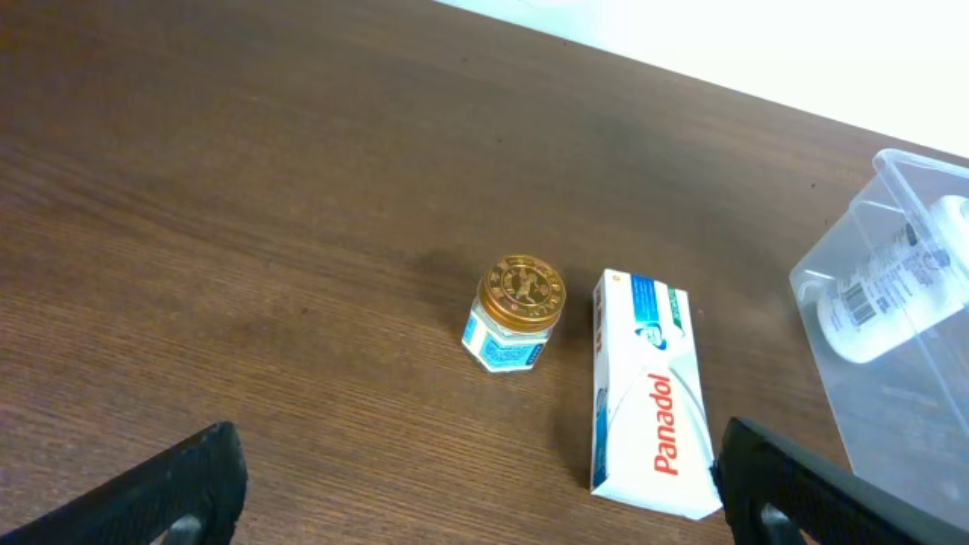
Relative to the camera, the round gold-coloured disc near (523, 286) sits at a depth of 8.8 in.
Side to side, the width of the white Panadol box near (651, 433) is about 2.0 in.
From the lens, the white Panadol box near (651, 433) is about 8.5 in away.
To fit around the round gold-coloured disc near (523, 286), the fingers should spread 1.5 in.
